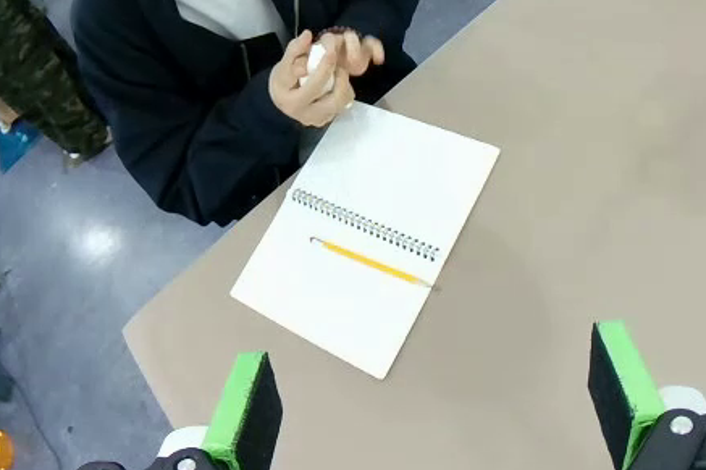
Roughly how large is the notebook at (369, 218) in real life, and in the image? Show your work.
Actual size: about 27.7 cm
Edges: (306, 338), (420, 123)
Apparent size = sqrt((420 - 306)^2 + (338 - 123)^2) = 243 px
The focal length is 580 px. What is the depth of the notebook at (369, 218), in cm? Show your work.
Distance from the camera = focal length * actual size / apparent size = 580 * 27.7 / 243 = 66.1 cm
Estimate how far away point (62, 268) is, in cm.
184.0
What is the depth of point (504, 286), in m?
0.569
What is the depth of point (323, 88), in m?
0.580
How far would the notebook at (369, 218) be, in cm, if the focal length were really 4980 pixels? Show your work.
Distance from the camera = focal length * actual size / apparent size = 4980 * 27.7 / 243 = 567.7 cm
